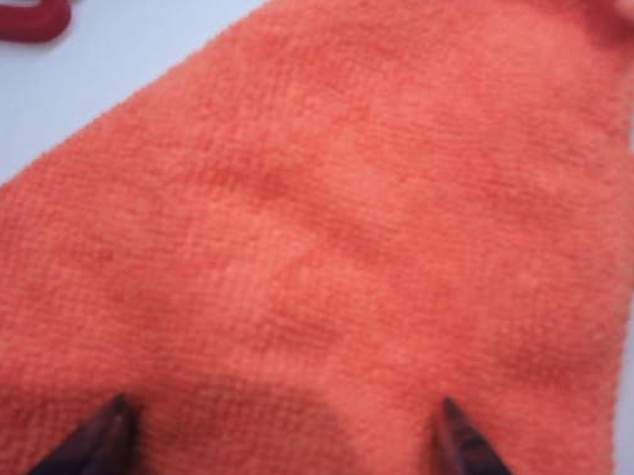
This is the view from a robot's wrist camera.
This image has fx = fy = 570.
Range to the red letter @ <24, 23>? Around 5.5 inches
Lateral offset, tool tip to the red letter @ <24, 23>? 2.7 inches left
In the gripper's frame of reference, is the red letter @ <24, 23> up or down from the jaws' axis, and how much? 1.9 inches up
